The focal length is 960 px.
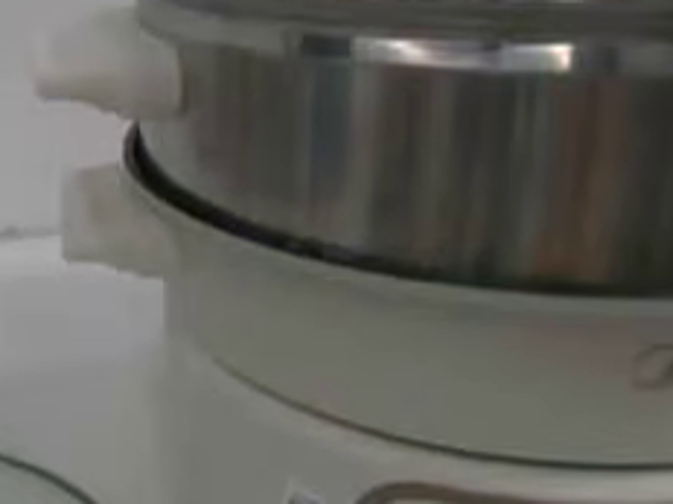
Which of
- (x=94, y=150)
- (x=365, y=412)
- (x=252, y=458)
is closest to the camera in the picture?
(x=365, y=412)

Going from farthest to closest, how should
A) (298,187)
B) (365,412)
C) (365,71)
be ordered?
(365,412) → (298,187) → (365,71)

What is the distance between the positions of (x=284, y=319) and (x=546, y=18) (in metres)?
0.114

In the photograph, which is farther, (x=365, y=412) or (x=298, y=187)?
(x=365, y=412)

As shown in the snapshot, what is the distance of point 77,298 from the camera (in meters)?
0.573

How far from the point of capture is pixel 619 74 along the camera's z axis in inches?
9.30

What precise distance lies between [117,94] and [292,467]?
133 millimetres

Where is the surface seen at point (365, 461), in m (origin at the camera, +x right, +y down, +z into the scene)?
(0.008, 0.065, 0.300)

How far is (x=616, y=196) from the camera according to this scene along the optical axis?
24.9 centimetres

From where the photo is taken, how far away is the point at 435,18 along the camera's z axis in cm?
23.8

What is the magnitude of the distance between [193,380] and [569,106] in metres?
0.169

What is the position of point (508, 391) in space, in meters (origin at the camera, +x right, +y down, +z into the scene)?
(0.045, 0.039, 0.277)

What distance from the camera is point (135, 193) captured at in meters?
0.341

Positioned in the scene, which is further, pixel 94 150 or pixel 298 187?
pixel 94 150

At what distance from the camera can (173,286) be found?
1.134 ft

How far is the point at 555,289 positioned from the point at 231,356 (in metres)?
0.113

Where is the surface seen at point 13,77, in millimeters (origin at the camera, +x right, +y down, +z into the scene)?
(-215, -118, 618)

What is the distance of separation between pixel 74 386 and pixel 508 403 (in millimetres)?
274

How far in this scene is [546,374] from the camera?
10.76 inches

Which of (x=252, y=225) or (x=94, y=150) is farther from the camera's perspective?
(x=94, y=150)

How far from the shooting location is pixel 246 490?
1.095 ft

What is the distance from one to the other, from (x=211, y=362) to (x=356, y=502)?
0.232 ft

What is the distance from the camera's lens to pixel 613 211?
0.250m
